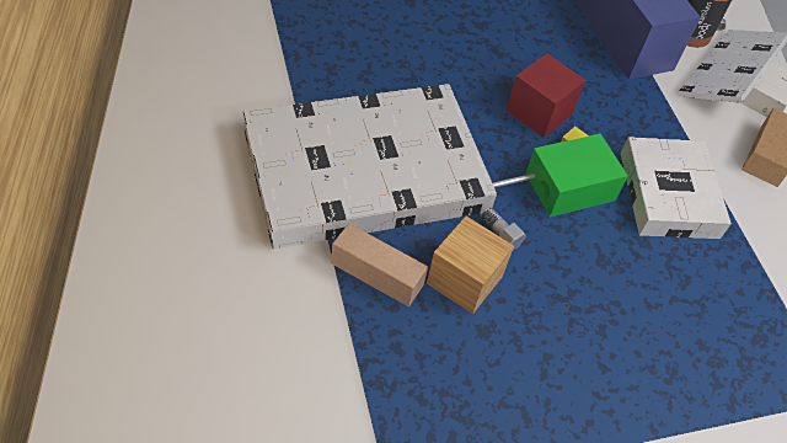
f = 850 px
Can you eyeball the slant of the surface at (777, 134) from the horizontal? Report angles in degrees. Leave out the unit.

0

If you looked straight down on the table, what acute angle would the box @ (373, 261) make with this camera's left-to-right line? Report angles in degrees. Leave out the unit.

30

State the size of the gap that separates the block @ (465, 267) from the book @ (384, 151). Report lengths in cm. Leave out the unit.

3.6

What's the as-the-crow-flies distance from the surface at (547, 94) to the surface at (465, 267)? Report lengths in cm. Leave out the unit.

24.8

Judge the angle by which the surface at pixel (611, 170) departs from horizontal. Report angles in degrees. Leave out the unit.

0

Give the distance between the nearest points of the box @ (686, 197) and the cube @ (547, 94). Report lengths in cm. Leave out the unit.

7.2

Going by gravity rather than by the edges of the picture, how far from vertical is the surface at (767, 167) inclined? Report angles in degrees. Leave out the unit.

0

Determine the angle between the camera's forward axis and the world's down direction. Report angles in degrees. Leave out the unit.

36

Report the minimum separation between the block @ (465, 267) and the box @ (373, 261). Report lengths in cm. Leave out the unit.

0.5

